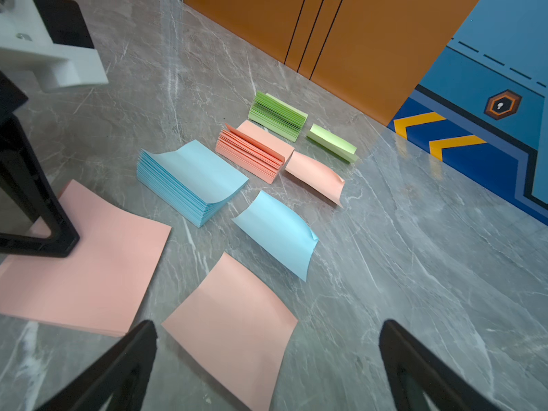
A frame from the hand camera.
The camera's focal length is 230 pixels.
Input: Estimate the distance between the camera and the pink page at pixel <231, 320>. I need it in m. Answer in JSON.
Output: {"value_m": 0.167}
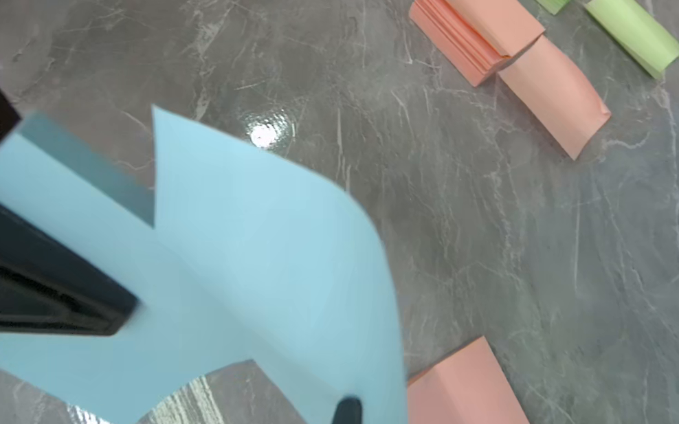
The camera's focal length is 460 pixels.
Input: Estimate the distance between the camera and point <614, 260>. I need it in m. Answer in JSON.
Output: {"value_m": 0.303}
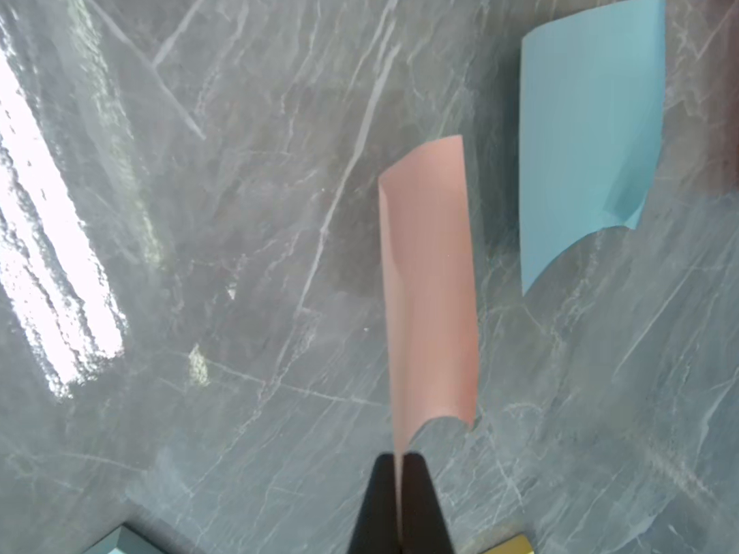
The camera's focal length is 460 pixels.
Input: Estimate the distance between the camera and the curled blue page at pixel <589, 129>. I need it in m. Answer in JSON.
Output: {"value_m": 0.152}
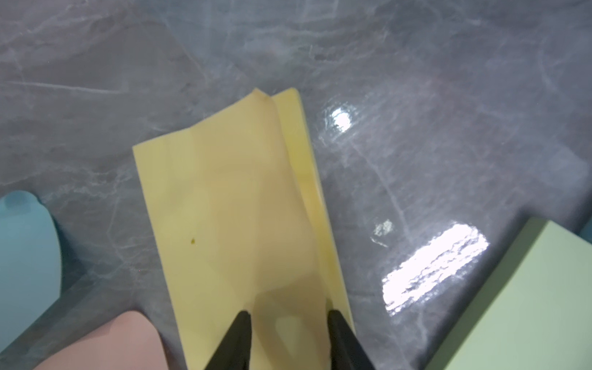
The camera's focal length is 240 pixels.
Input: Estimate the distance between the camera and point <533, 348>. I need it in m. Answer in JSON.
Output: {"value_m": 0.092}
